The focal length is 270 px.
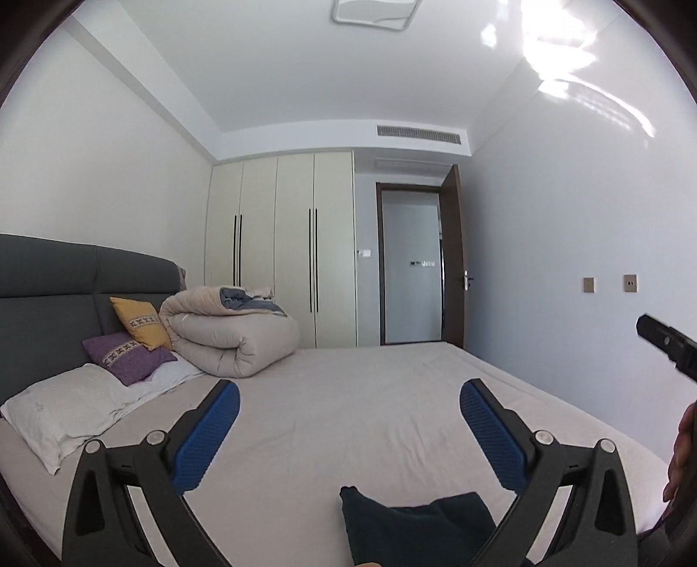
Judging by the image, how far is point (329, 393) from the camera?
931 mm

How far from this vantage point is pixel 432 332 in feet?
12.851

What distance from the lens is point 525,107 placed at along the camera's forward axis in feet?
4.158

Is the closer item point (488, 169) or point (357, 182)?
point (488, 169)

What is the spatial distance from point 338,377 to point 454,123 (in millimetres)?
2693

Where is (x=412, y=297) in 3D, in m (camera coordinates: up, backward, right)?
(0.060, -3.930, 0.968)

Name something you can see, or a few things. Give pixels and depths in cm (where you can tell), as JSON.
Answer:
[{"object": "rolled beige quilt", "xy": [230, 336], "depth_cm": 109.5}, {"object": "yellow cushion", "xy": [140, 320], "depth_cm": 99.8}, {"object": "wardrobe", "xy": [279, 247], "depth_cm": 254.4}, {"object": "white pillow", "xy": [65, 413]}, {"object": "bed", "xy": [369, 393], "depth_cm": 92.0}, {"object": "purple cushion", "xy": [129, 356], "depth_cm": 80.1}]

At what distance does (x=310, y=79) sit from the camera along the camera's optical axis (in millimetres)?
1711

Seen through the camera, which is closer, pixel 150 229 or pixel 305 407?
pixel 305 407

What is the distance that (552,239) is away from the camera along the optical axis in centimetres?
134.0

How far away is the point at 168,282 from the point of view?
63.91 inches

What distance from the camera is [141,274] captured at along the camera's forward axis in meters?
1.330

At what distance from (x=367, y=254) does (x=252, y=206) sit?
1356mm

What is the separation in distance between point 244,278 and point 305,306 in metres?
0.685

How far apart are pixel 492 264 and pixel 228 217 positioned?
8.561ft

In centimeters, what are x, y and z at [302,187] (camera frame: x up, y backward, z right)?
(115.3, -251.4, -44.9)

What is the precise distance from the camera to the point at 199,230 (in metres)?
2.356

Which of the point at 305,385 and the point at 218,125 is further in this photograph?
the point at 218,125
